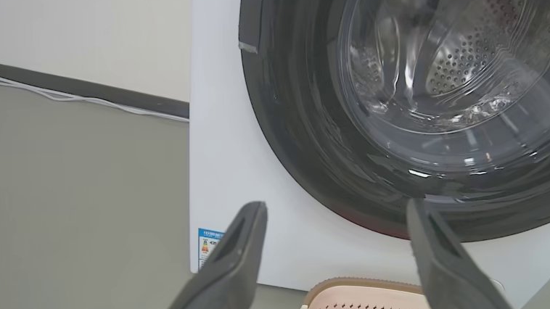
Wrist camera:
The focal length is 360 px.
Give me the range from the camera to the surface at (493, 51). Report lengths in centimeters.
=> 39.0 cm
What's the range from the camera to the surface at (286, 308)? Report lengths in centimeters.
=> 61.9 cm
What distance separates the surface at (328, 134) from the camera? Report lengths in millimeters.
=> 438 mm
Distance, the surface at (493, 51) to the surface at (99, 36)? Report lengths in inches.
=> 34.3 in
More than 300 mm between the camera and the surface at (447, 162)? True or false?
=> True
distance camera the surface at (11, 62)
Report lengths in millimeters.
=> 1022 mm
